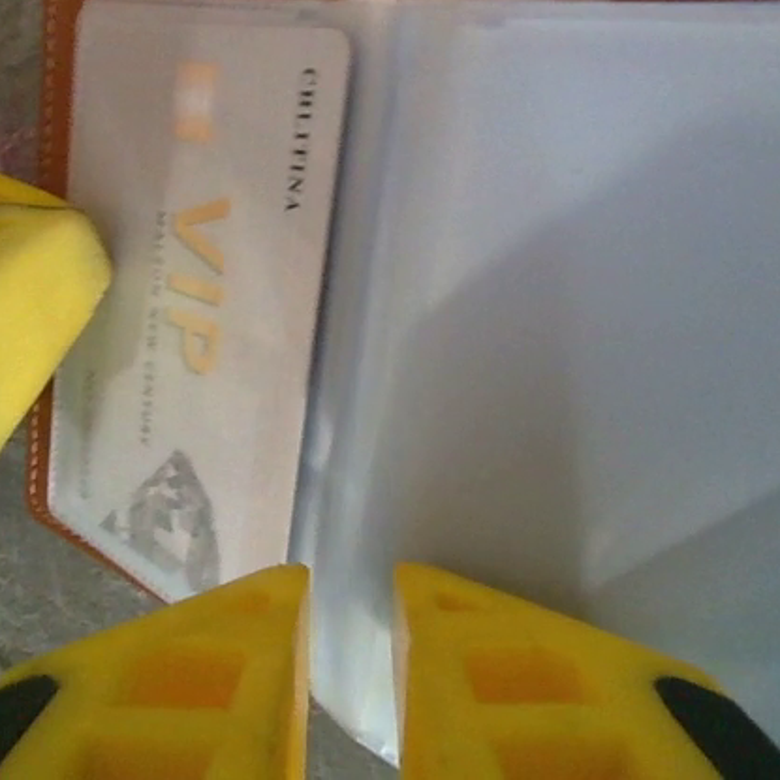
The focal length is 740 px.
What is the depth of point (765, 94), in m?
0.064
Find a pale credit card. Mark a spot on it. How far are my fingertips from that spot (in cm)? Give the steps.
Where the fingertips would meet: pixel (354, 599), depth ≈ 9.3 cm
Pale credit card: pixel (207, 117), depth ≈ 10.4 cm
Forward = object depth - fingertip depth = 10.4 - 9.3 = 1.1 cm
Right of the fingertips ≈ -2.1 cm
Down from the fingertips ≈ -6.4 cm
Distance = √(forward² + right² + down²) = √(1.1² + (-2.1)² + (-6.4)²) = 6.8 cm
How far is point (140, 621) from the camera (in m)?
0.074
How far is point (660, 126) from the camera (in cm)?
6.9
